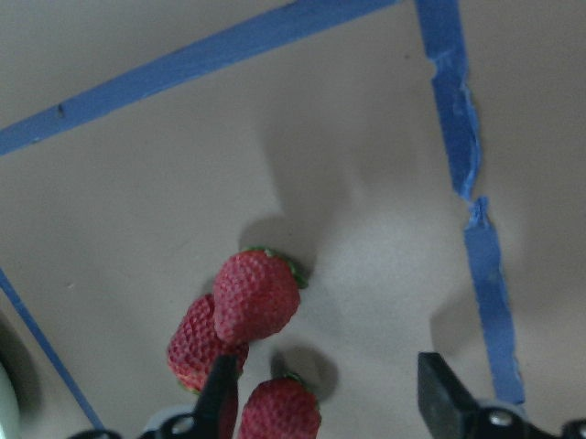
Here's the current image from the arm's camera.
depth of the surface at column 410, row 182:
12.9 centimeters
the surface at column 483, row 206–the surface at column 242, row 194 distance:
7.9 centimeters
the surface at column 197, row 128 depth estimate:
14.5 centimeters
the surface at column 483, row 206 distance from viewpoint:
12.5 centimeters
